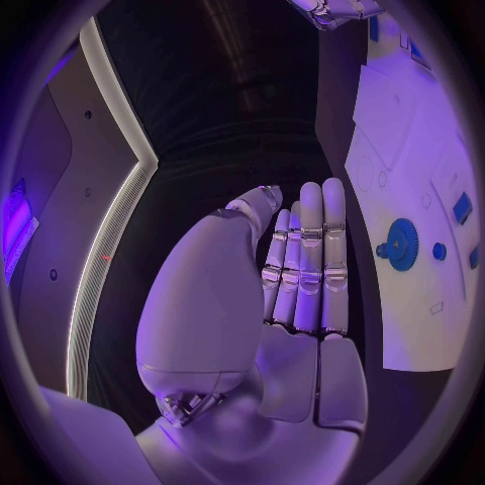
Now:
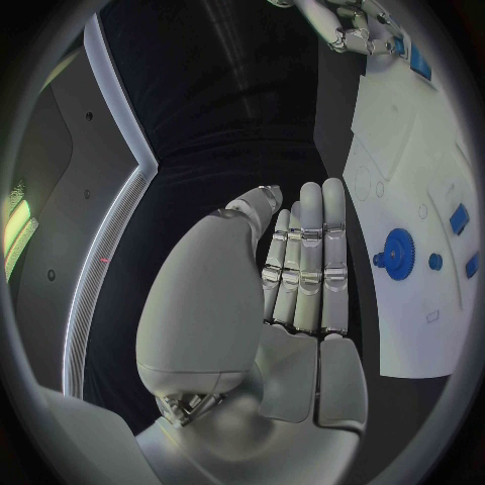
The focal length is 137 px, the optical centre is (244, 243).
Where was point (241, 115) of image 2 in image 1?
[241, 108]
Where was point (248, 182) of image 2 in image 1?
[248, 175]
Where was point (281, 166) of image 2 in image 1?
[282, 158]
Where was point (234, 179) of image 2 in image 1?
[235, 172]
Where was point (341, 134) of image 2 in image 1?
[342, 125]
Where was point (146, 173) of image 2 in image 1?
[146, 169]
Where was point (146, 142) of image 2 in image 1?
[145, 139]
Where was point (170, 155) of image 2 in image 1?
[170, 150]
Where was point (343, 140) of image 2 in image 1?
[344, 131]
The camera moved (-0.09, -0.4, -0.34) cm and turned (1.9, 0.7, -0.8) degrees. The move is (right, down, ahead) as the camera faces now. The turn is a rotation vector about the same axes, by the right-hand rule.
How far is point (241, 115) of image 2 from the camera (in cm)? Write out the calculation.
Same point in image 1: (241, 108)
Lens distortion: too large to triangulate
Estimated depth: about 95.5 cm
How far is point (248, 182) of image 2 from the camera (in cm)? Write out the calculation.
Same point in image 1: (248, 175)
Lens distortion: too large to triangulate
Estimated depth: about 91.0 cm
